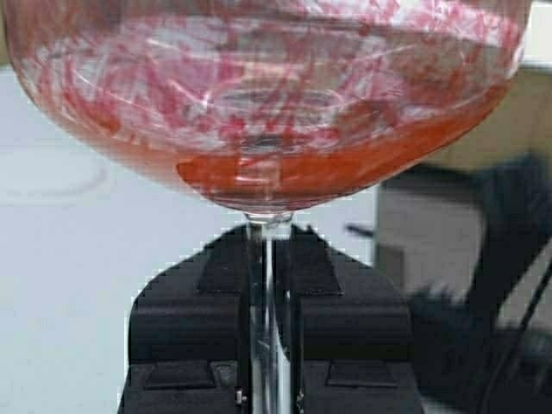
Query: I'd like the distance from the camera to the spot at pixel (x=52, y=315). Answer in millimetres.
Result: 592 mm
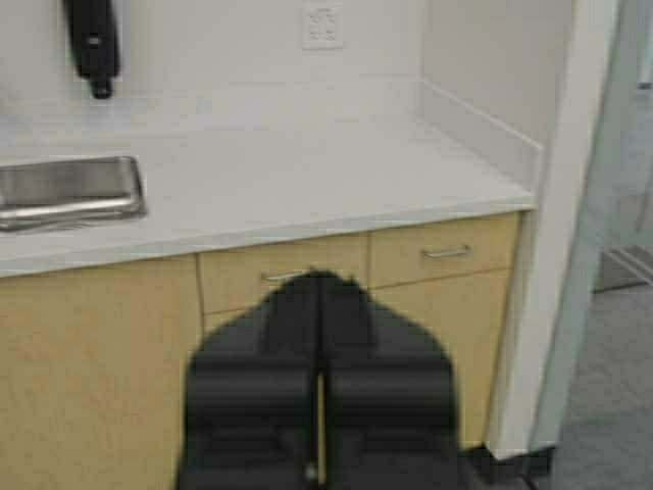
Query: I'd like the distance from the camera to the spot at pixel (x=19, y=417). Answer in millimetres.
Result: 1260 mm
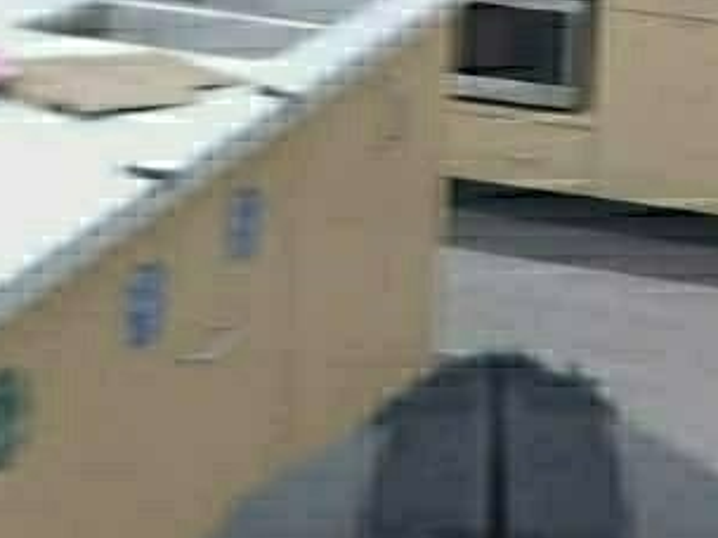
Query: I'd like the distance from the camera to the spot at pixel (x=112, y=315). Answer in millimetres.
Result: 1510 mm
